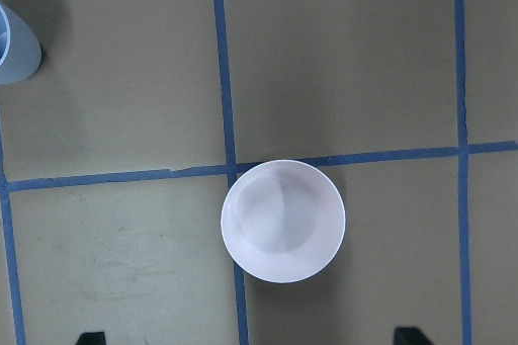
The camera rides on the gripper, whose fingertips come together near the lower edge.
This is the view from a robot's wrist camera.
[request] Looking at this frame, how far are the fingertips from the pale pink bowl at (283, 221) (cm)? No need to be exact. Leave out the unit.
[reply] 33
